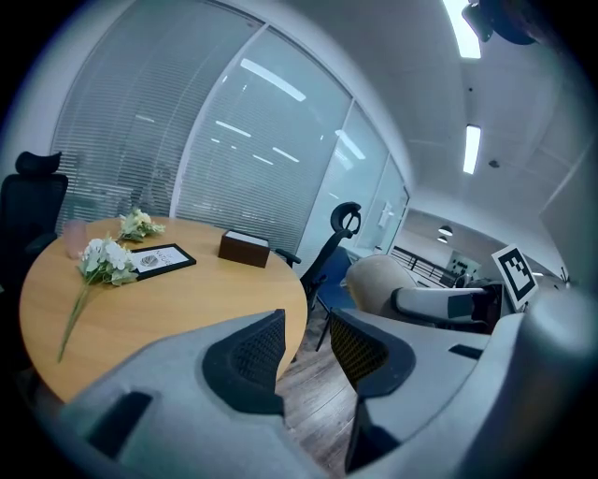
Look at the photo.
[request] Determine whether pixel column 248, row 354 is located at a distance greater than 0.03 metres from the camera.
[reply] yes
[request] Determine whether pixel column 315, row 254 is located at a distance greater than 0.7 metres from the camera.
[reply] yes
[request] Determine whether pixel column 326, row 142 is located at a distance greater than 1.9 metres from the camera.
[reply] no
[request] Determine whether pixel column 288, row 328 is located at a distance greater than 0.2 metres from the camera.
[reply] yes
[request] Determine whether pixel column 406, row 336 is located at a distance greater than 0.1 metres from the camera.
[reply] no
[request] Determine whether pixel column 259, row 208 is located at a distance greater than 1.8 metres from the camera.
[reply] no
